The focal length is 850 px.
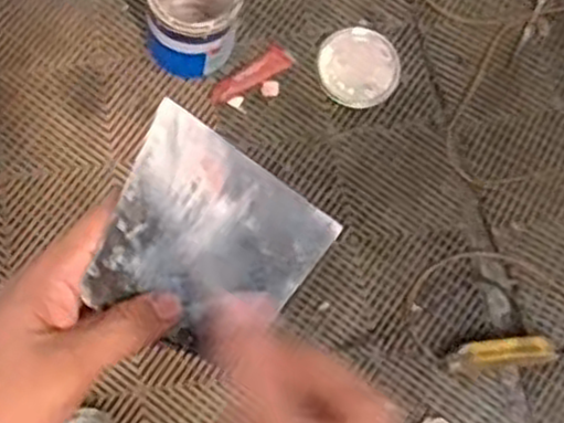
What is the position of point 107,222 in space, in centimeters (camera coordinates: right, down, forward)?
(-8.0, 0.5, 38.1)

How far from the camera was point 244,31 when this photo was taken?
1.623 meters

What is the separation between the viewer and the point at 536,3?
5.442 feet

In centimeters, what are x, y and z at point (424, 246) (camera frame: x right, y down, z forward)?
(24.1, 5.9, 152.3)

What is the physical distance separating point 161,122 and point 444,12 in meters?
1.347

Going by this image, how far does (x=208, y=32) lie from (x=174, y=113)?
1.041 m

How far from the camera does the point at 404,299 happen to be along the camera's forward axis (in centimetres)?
150.0

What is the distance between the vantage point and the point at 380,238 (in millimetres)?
1522

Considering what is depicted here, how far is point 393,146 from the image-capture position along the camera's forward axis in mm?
1571

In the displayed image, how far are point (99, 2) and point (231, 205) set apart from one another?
125.4 cm

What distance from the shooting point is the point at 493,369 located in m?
1.508

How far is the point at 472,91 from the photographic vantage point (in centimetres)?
160.7

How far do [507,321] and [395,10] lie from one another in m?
0.598

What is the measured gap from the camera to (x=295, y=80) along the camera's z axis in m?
1.575

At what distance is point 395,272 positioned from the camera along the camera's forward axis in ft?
4.956

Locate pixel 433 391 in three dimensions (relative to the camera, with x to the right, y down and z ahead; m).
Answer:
(0.244, 0.295, 1.471)
